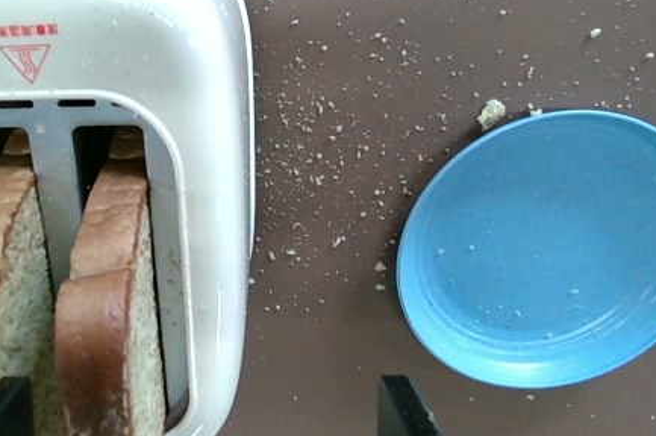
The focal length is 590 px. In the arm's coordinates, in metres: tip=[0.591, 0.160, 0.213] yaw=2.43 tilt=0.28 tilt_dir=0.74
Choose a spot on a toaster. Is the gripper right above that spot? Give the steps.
Toaster: at (90, 53)
Where the gripper would land: (222, 272)
Error right in the picture ≈ -0.041 m
Error up in the picture ≈ 0.084 m
Picture right, in the arm's axes = (cos(yaw), sin(yaw)) = (cos(2.43), sin(2.43)) = (-0.757, 0.653)
Picture up, in the arm's axes = (-sin(yaw), cos(yaw)) = (-0.653, -0.757)
Move = error right × picture right + error up × picture up = -0.041 × (-0.757, 0.653) + 0.084 × (-0.653, -0.757) = (-0.024, -0.090) m
Goal = tip + move = (0.591, 0.160) + (-0.024, -0.090) = (0.567, 0.070) m
Distance to move = √((-0.024)² + (-0.090)²) = 0.093 m
Lined up (within 0.02 m)? 0.093 ≥ 0.02, so no
